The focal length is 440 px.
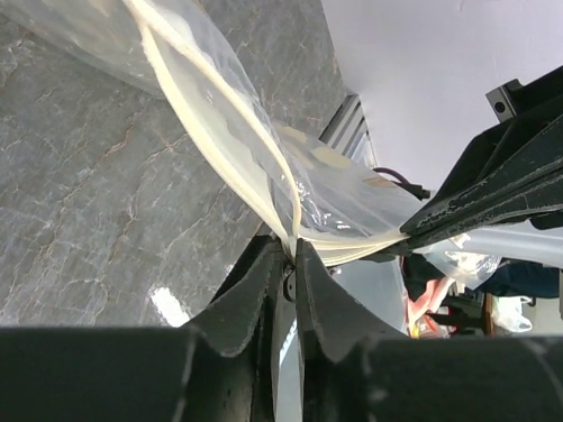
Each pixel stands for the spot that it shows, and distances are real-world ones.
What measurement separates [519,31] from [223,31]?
0.422 m

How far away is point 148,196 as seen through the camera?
1.133 ft

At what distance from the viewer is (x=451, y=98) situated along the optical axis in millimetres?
695

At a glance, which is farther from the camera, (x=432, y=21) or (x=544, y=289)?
(x=544, y=289)

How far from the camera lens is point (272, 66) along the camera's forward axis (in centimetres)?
51.5

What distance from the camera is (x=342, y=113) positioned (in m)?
0.706

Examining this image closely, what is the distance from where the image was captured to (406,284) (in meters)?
0.991

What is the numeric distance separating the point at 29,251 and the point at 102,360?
26.8 cm

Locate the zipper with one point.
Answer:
[203, 138]

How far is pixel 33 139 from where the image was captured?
0.875ft

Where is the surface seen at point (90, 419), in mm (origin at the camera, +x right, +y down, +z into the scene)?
(-13, 14, 31)

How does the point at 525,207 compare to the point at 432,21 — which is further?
the point at 432,21

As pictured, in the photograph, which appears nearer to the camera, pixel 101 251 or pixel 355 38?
pixel 101 251

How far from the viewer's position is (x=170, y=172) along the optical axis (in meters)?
0.367

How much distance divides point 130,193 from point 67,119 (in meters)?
0.070

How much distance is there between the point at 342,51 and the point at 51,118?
53.8cm

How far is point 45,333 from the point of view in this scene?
3.6 cm

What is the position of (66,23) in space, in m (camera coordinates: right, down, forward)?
(-0.140, -0.123, 0.285)
